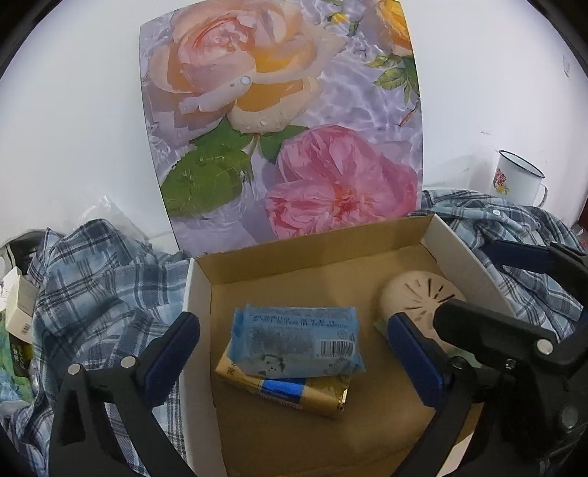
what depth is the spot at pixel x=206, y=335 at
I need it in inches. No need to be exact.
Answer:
Its depth is about 6 inches.
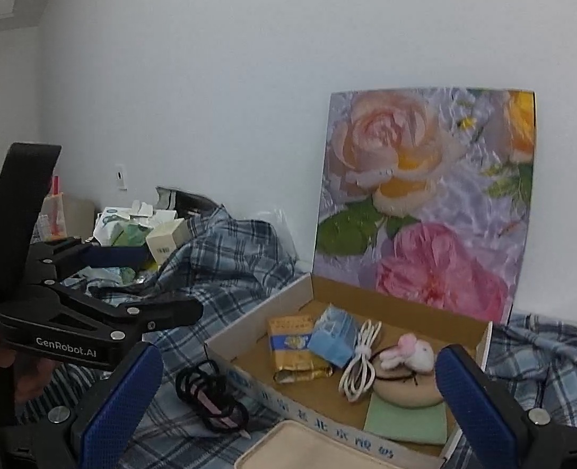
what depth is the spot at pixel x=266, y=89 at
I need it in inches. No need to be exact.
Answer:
Its depth is about 22 inches.
